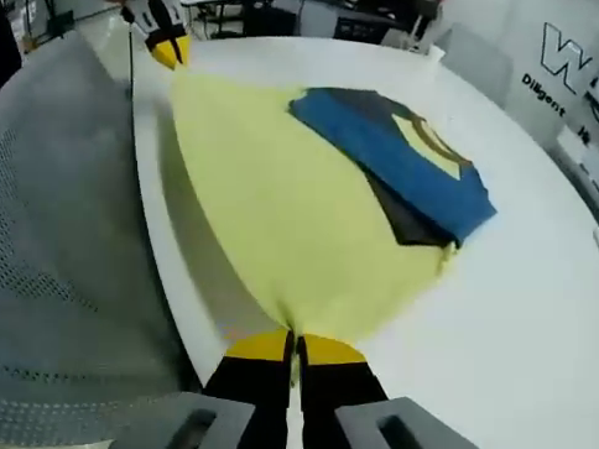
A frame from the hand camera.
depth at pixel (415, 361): 184 millimeters
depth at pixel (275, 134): 313 millimeters
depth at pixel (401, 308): 212 millimeters
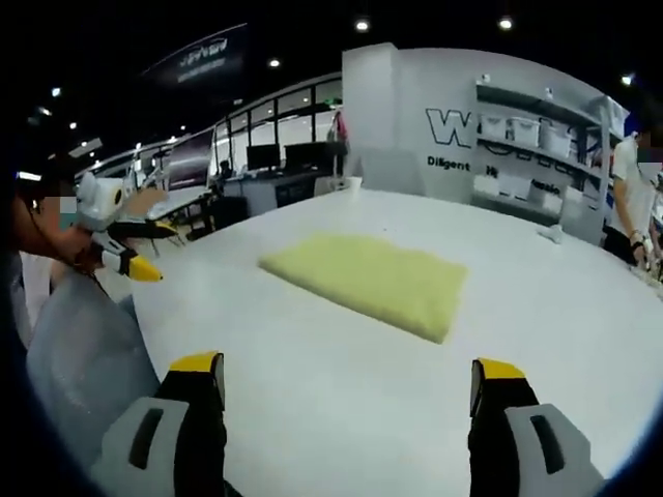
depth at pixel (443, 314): 281 millimeters
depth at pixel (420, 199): 1002 millimeters
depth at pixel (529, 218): 1789 millimeters
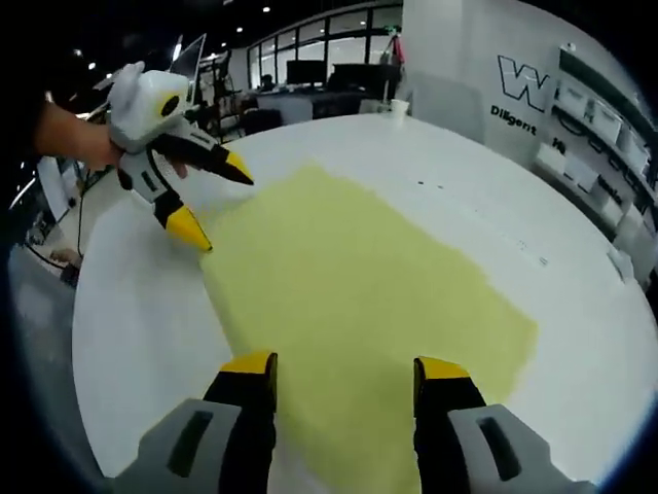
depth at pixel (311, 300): 167 millimeters
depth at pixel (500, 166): 474 millimeters
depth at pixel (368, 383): 124 millimeters
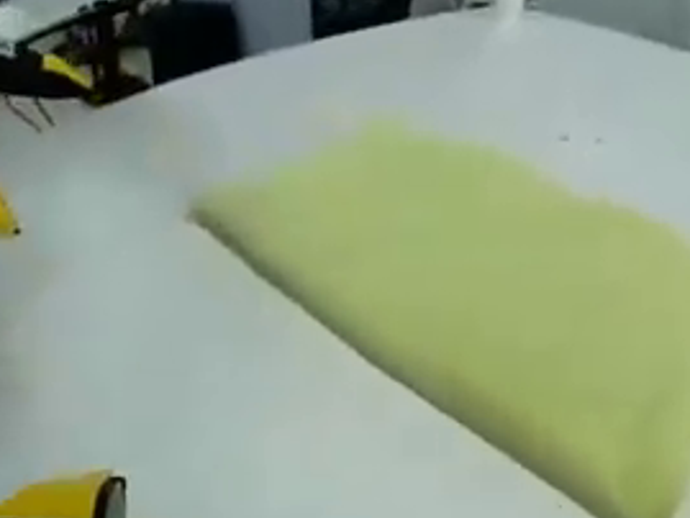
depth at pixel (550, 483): 205 millimeters
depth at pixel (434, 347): 272 millimeters
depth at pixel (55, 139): 565 millimeters
